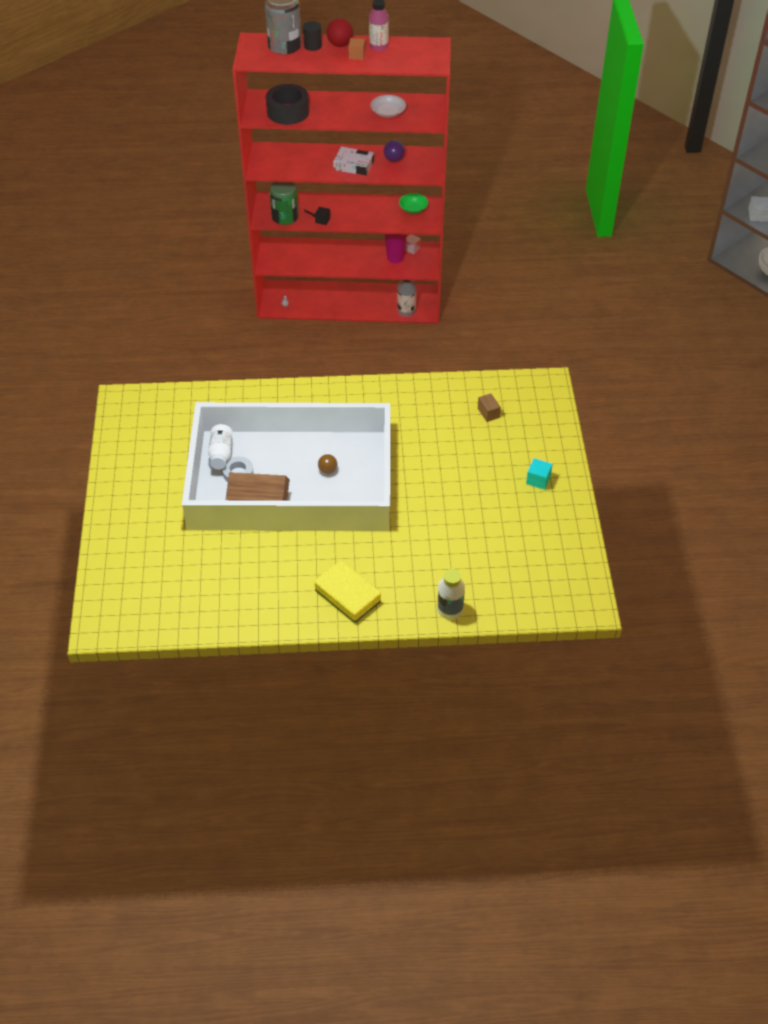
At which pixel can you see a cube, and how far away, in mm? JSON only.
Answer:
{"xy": [539, 473], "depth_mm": 2511}

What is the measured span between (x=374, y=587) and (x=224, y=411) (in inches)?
19.71

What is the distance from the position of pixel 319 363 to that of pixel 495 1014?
6.086 feet

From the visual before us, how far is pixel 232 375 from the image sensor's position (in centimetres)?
369.0

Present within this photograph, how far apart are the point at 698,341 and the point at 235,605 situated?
195.0cm

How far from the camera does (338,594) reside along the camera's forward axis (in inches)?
92.19

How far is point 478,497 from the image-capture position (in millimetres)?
2523

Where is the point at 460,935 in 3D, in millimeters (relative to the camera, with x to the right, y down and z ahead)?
(155, 857, 2669)

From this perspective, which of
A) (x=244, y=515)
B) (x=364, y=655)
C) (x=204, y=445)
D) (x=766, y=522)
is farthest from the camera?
(x=766, y=522)

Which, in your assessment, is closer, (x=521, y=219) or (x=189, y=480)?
(x=189, y=480)

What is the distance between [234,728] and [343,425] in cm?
79.5

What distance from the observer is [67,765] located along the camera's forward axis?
291.4 centimetres

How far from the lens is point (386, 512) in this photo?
7.964ft

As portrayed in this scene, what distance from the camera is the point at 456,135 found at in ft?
14.484

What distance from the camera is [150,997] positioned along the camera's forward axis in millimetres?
2590

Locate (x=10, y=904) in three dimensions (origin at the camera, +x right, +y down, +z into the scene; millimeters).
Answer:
(-768, 807, 2710)

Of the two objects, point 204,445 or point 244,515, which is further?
point 204,445

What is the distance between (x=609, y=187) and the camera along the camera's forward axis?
3.930 metres

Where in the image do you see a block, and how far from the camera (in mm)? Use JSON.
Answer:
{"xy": [489, 407], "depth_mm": 2630}
